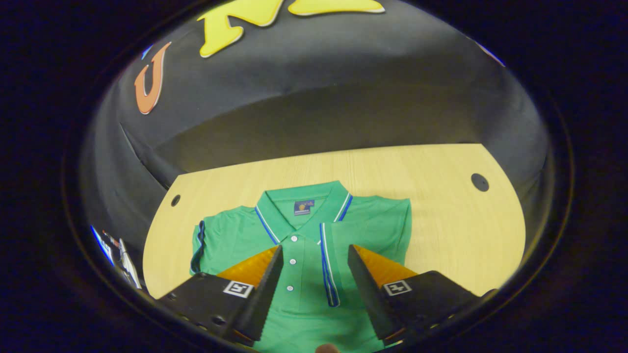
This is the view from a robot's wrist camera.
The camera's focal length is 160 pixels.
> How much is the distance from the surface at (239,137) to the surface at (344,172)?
24.8cm.
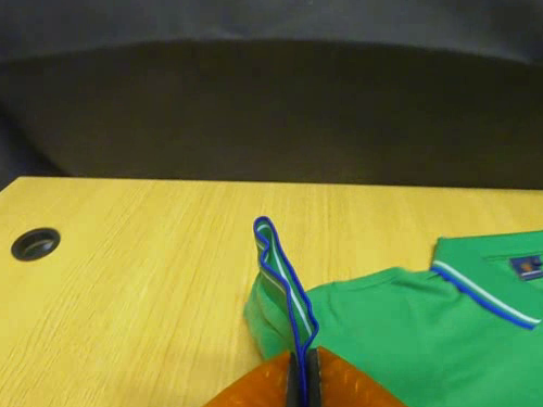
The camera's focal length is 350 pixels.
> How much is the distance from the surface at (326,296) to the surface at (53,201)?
36.7cm.
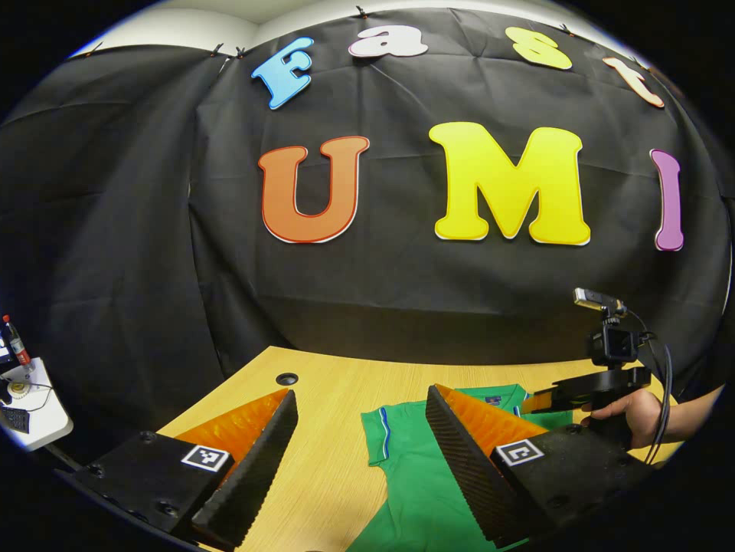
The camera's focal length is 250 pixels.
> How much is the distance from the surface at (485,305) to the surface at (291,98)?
72.6cm.
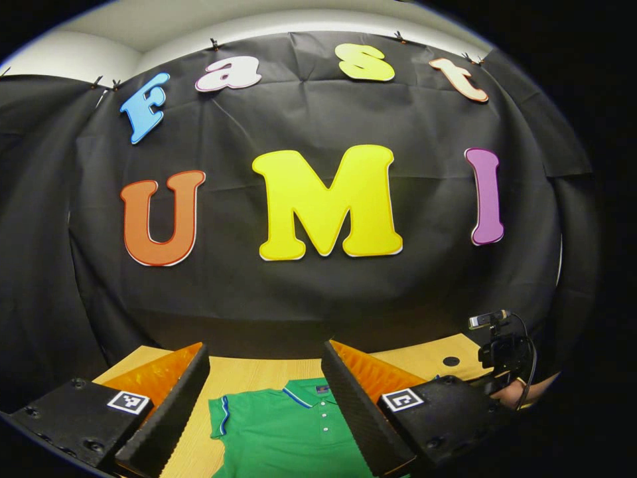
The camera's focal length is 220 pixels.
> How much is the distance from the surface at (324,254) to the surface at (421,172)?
33.7cm.
